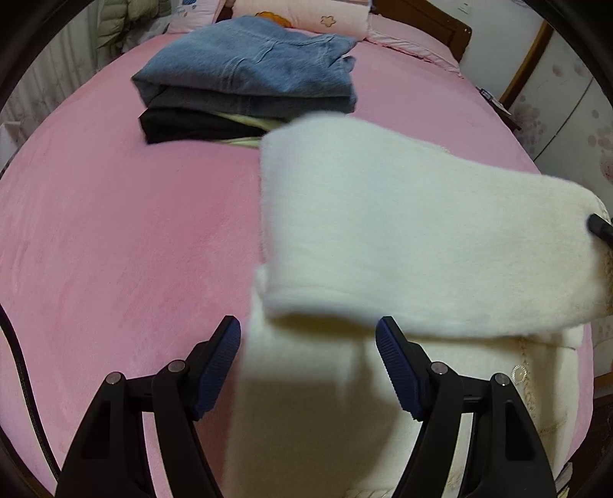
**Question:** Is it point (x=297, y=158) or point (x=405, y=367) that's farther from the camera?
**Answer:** I'd go with point (x=297, y=158).

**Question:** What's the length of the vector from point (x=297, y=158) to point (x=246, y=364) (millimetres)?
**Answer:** Somewhere around 143 mm.

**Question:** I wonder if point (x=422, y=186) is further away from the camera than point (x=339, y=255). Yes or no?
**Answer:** Yes

